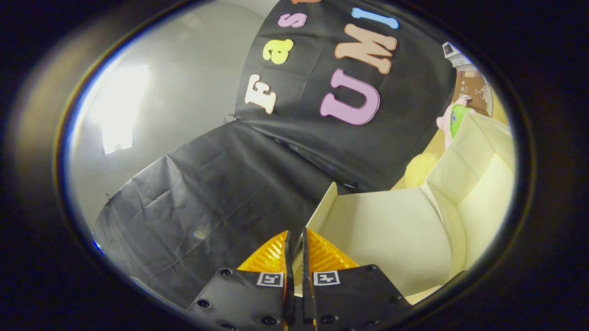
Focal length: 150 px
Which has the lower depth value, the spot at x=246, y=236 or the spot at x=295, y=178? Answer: the spot at x=246, y=236
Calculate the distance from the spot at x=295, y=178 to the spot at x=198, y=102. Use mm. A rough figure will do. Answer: approximately 1240 mm
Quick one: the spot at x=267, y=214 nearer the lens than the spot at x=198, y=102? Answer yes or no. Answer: yes
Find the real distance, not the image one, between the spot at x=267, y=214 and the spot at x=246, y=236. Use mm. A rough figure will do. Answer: approximately 197 mm
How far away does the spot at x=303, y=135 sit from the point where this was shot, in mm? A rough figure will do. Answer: approximately 1073 mm
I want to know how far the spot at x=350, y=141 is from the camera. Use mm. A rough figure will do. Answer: approximately 916 mm
